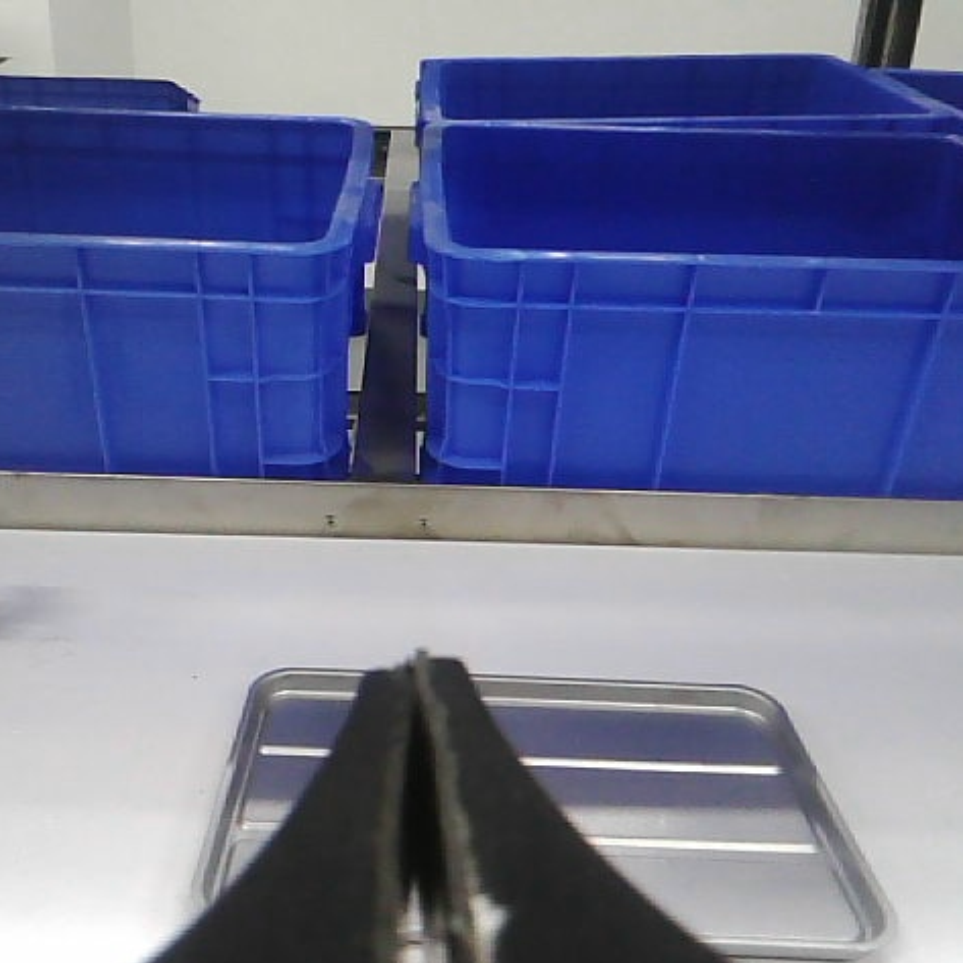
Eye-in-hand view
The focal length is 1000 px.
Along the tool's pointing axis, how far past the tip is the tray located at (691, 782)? 23.5 centimetres
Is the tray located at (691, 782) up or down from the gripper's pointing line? Down
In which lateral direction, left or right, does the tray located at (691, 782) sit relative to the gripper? Right
